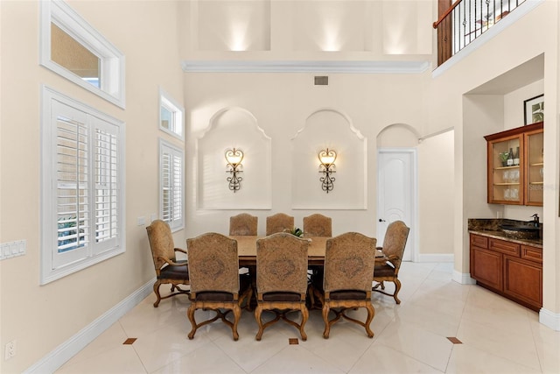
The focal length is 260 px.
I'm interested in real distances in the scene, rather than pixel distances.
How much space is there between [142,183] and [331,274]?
9.06 ft

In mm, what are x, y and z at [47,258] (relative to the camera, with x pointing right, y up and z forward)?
(-1863, -575, 2096)

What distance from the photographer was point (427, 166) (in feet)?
17.8

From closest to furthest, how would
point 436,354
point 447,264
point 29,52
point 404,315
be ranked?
point 29,52
point 436,354
point 404,315
point 447,264

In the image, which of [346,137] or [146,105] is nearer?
[146,105]

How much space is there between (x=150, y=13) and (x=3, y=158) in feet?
9.89

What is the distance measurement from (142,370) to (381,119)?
17.3ft

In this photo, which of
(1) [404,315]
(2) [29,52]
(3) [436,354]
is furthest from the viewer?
(1) [404,315]

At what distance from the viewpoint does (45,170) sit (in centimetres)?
209

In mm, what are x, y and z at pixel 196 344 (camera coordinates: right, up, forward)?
(-813, -1532, 2543)

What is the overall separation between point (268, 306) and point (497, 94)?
15.4 feet

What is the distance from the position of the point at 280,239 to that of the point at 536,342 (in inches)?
107

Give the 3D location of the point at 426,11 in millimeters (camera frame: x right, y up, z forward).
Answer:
(2882, 3442, 5141)

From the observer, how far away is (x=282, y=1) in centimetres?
499

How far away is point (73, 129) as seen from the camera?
2385 millimetres

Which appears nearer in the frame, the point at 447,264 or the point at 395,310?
the point at 395,310

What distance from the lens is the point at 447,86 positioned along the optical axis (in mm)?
4531

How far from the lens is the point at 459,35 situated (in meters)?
4.52

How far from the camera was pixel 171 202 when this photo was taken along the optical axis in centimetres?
457

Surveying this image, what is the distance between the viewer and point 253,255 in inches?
118

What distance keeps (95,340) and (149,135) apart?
2544 mm

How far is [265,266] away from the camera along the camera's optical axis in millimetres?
2512

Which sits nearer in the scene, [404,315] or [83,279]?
[83,279]
